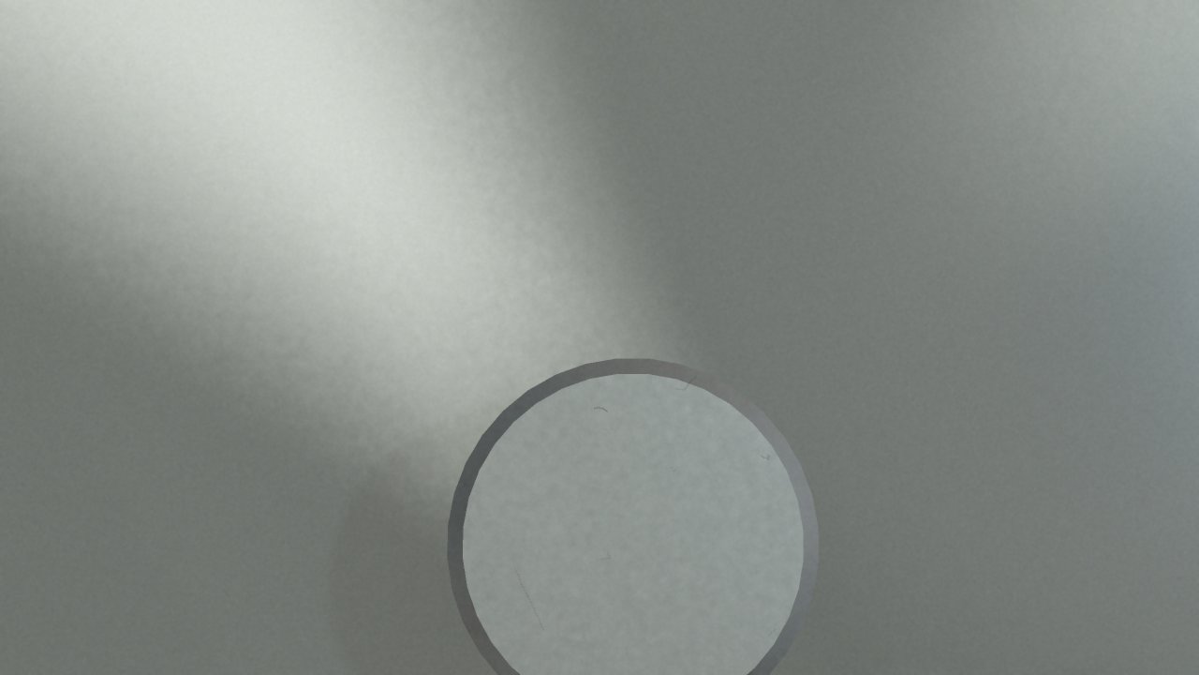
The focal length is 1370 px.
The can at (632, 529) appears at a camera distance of 0.31 meters.
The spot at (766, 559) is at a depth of 0.31 meters.
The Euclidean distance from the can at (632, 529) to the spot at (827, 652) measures 0.07 meters.
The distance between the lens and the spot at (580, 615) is 0.31 meters.
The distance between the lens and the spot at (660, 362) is 0.32 meters.
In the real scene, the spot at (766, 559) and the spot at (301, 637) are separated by 0.12 meters, point to point.
